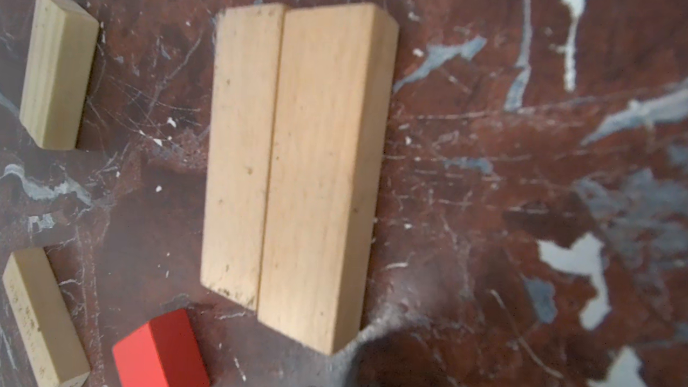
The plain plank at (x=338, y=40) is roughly 1.1 inches across.
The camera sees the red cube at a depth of 4.9 inches.
